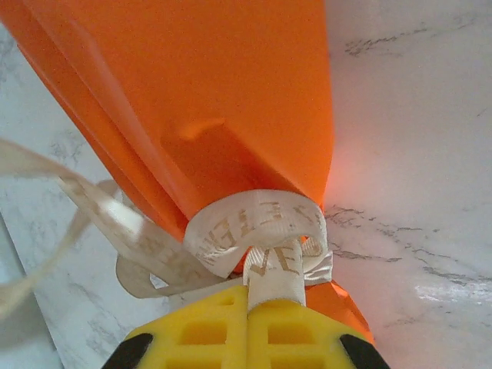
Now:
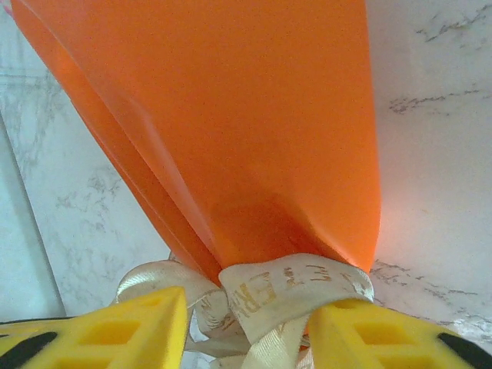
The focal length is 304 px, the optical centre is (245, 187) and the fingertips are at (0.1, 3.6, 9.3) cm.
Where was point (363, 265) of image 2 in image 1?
[316, 197]
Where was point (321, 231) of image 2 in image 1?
[274, 161]
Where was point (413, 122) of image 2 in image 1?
[367, 65]
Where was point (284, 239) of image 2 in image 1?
[238, 172]
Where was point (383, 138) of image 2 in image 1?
[338, 83]
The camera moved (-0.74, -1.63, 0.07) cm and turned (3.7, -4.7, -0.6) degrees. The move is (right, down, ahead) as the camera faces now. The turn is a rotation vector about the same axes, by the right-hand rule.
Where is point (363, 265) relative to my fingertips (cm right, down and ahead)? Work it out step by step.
Same point in image 1: (316, 197)
Lens distortion: small
Corrected for the turn = (316, 197) rotated by (-3.7, 4.7, 0.6) degrees = (343, 218)
Parallax in y = 218 − 265 = -47 px
Pixels from centre = 218 − 187 = 31 px
Depth = (focal length × move down − pixels from centre × move ahead) / parallax = (304 × (-1.63) − 31 × 0.07) / (-47) = (-495.52 − 2.17) / (-47) = -497.69 / (-47) = 10.6 cm
Right of the camera = (x − centre x) × depth / focal length = (363 − 245) × 10.6 / 304 = 4.1 cm
Down from the camera = (y − centre y) × depth / focal length = (265 − 187) × 10.6 / 304 = 2.7 cm
Offset = (right, down, depth) − fingertips = (4.1, 2.7, 10.6) − (0.1, 3.6, 9.3) = (4.0, -0.9, 1.3) cm
Between the fingers? no
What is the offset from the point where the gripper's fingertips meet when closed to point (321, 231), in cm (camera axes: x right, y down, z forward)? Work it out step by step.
Same point in image 1: (274, 161)
Lens distortion: small
Corrected for the turn = (274, 161) rotated by (-3.7, 4.7, 0.6) degrees = (299, 181)
Parallax in y = 181 − 231 = -50 px
Pixels from centre = 181 − 187 = -6 px
Depth = (focal length × move down − pixels from centre × move ahead) / parallax = (304 × (-1.63) − (-6) × 0.07) / (-50) = (-495.52 − (-0.42)) / (-50) = -495.1 / (-50) = 9.9 cm
Right of the camera = (x − centre x) × depth / focal length = (321 − 245) × 9.9 / 304 = 2.5 cm
Down from the camera = (y − centre y) × depth / focal length = (231 − 187) × 9.9 / 304 = 1.4 cm
Offset = (right, down, depth) − fingertips = (2.5, 1.4, 9.9) − (0.1, 3.6, 9.3) = (2.4, -2.2, 0.6) cm
Between the fingers? maybe
